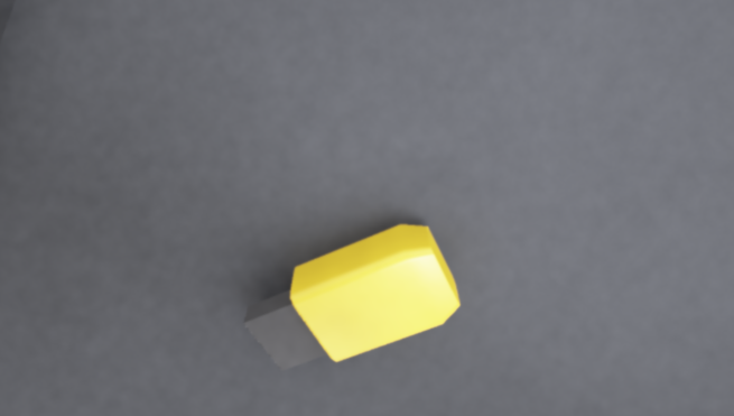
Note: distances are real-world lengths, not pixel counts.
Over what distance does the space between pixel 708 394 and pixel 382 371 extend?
10.7 centimetres

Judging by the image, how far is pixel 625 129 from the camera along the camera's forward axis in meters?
0.127

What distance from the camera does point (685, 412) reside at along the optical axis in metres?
0.178

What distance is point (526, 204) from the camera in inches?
5.41

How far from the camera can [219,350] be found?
0.530 feet

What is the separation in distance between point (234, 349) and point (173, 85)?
0.079 metres

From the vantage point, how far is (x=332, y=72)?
0.395 feet

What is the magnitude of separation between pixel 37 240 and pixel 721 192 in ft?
0.567

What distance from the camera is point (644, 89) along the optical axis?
12.3 cm

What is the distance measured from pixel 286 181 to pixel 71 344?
85 mm

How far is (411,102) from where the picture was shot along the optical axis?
0.124m

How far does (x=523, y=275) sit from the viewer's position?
0.488ft

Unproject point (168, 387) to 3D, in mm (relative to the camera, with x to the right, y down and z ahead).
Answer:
(-61, 55, 169)

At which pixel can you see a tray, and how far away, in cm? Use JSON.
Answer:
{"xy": [343, 114], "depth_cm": 12.5}

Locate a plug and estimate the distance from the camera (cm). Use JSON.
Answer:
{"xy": [356, 298], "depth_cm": 13.3}

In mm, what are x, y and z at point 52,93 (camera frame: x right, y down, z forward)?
(-68, -25, 122)
